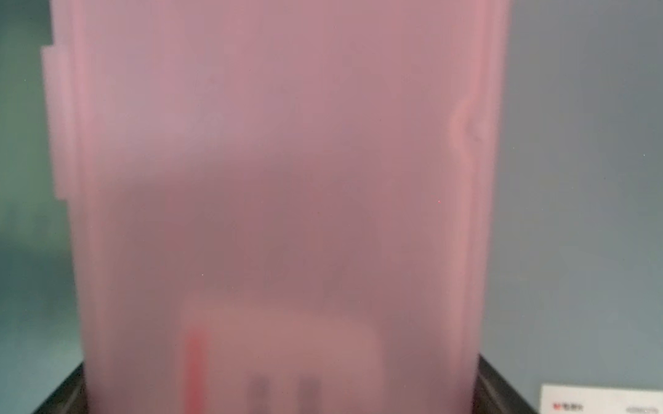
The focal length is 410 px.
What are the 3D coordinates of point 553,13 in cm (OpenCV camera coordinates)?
(5.4, -4.4, 10.2)

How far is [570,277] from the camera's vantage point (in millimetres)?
112

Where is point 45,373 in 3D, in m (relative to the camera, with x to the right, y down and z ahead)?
(-0.083, 0.045, 0.119)

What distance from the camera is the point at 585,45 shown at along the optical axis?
0.341 feet

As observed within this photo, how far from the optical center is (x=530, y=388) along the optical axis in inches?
4.50

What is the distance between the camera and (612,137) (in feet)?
0.356

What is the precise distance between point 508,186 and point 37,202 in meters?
0.126

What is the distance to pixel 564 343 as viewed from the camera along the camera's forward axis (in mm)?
114

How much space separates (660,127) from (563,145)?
25mm

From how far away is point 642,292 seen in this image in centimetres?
11.6

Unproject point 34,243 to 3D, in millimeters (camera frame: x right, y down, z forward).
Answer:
(-85, 10, 112)

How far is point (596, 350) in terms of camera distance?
0.116 m

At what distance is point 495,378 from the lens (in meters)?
0.076

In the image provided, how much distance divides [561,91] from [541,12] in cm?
1.9

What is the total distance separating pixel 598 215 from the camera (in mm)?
111
